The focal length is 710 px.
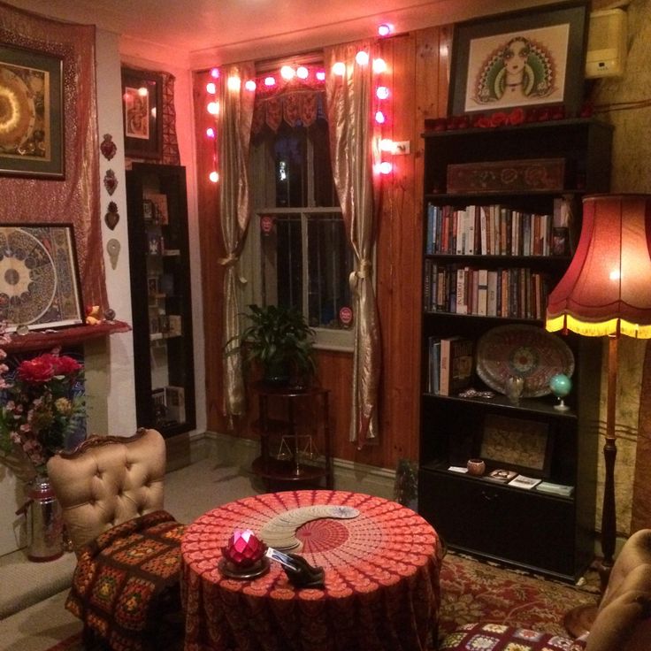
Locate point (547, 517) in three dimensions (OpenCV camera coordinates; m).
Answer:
(1.02, 0.88, 3.23)

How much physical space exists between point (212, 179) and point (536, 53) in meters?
2.25

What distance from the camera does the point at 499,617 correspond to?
296 cm

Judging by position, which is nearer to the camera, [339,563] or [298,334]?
[339,563]

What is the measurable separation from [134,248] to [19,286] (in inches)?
34.0

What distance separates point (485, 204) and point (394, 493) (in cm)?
170

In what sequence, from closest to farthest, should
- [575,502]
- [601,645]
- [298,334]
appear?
[601,645]
[575,502]
[298,334]

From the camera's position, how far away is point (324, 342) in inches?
175

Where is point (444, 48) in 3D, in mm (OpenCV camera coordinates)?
(614, -1432, 3643)

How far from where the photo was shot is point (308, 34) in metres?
4.08

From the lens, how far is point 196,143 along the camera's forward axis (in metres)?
4.75

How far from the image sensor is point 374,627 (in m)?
2.03

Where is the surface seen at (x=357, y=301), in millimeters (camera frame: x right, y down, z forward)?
(184, -139, 4020)

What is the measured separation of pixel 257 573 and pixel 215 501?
7.29 feet

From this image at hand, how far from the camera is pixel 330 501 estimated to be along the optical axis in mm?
2633

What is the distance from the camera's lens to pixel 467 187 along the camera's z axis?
340 centimetres

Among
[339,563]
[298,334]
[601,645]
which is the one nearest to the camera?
[601,645]

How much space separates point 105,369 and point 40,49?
5.57 ft

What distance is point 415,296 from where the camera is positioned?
392 centimetres

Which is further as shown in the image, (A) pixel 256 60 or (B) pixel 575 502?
(A) pixel 256 60

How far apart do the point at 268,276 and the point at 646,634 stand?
3.41 meters

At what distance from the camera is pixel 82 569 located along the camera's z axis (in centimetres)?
271

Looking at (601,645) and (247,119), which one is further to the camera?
(247,119)
